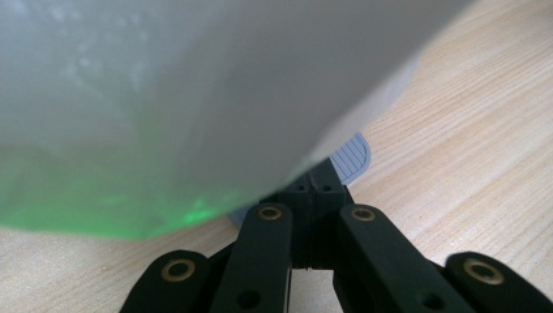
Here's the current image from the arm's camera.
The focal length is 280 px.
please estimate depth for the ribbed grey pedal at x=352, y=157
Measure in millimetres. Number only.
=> 138
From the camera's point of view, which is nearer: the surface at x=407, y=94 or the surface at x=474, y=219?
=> surface at x=474, y=219
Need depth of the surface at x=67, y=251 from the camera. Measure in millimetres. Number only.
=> 103
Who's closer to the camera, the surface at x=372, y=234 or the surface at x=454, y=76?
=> surface at x=372, y=234
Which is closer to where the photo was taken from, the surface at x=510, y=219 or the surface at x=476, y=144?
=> surface at x=510, y=219
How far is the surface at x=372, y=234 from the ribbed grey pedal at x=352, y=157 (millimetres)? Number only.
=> 78
